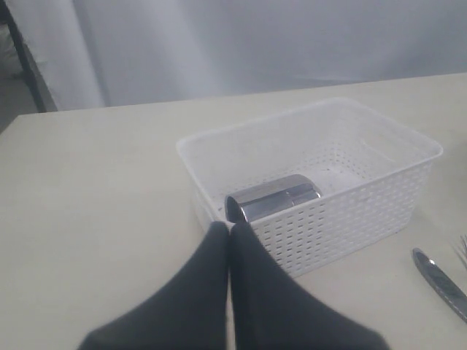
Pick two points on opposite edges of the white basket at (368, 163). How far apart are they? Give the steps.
True span: about 16.9 cm
Opposite edges: (299, 108), (339, 257)
Span in the image = sqrt((339 - 299)^2 + (257 - 108)^2) = 154 px
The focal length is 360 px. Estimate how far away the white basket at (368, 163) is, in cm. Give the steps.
Depth = focal length * true span / span in the image = 360 * 16.9 / 154 = 39.5 cm
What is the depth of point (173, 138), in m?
0.555
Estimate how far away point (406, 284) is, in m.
0.315
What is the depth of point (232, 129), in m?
0.383
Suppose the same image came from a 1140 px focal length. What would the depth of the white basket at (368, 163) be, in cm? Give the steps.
Depth = focal length * true span / span in the image = 1140 * 16.9 / 154 = 125.1 cm
